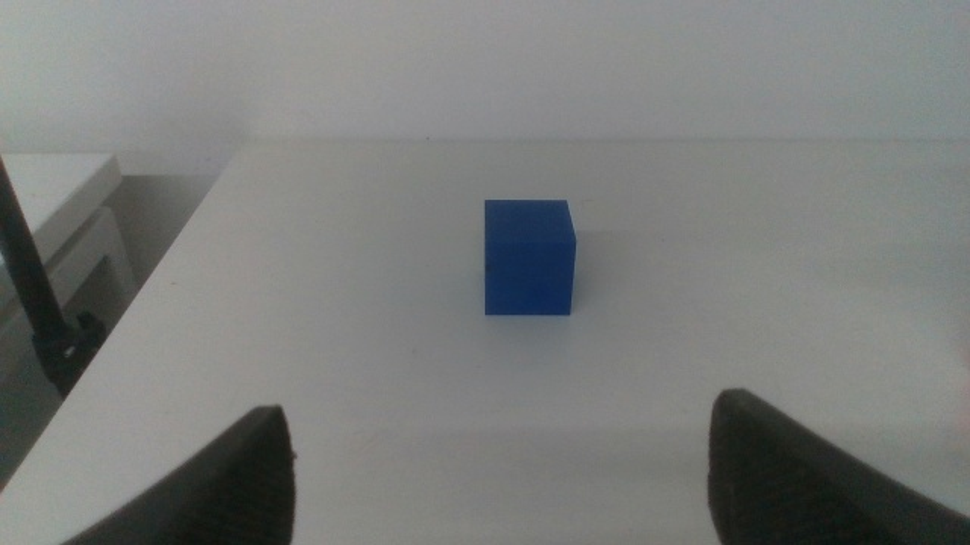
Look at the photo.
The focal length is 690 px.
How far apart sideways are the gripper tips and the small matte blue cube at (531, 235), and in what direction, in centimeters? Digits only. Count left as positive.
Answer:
-2.2
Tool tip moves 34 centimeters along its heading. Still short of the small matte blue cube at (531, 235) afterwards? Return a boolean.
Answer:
false
